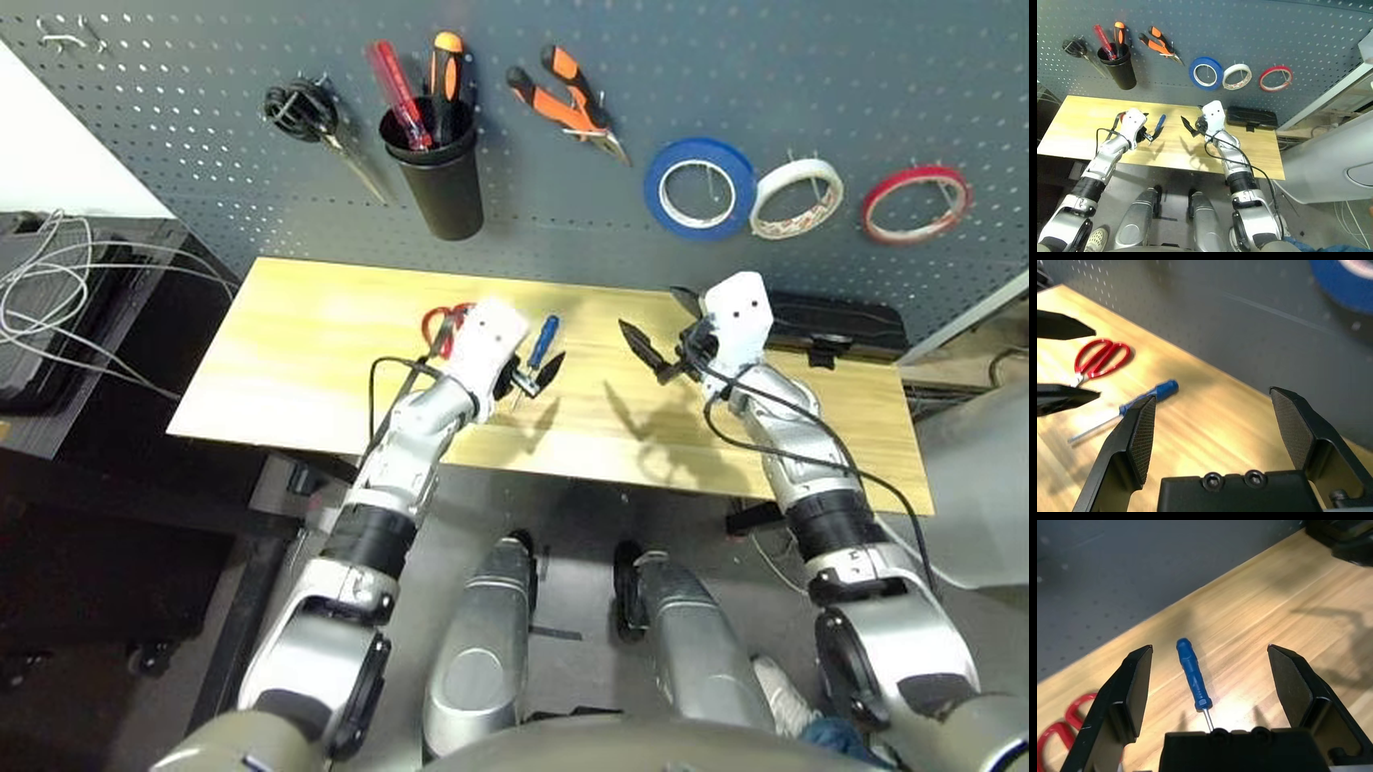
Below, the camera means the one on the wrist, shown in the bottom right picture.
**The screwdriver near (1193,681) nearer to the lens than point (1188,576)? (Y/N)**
Y.

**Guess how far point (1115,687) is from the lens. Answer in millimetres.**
Around 84 mm.

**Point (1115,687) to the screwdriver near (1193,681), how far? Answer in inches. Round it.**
Around 6 in.

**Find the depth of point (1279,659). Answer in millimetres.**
Around 113 mm.

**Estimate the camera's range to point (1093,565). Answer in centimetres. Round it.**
Around 19 cm.

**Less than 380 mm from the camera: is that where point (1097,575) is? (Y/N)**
Y.

